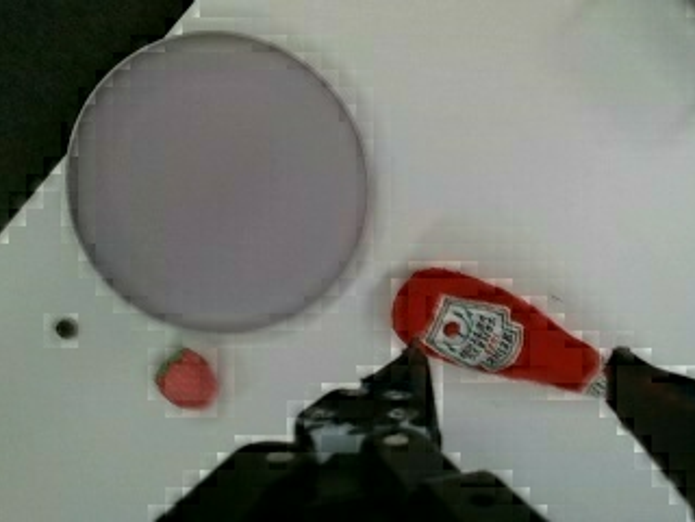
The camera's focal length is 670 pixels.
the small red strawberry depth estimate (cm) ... 53.6
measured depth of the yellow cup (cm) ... Not in frame.
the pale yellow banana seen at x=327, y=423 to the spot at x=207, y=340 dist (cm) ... Not in this picture.
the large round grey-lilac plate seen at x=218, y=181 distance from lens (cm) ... 50.8
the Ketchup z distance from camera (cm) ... 49.4
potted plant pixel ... Not in view.
